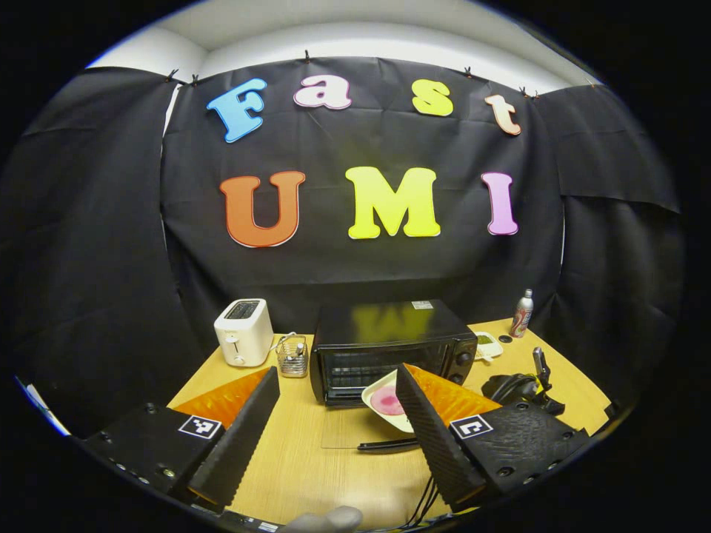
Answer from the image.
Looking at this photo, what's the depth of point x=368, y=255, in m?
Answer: around 0.810 meters
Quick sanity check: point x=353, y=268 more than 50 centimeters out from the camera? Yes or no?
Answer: yes
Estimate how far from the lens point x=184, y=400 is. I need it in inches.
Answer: around 14.3 inches
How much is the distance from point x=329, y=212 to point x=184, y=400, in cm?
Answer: around 77.5 centimeters
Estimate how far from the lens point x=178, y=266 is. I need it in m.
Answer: around 0.698 meters
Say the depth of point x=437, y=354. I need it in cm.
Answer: around 45.2 centimeters
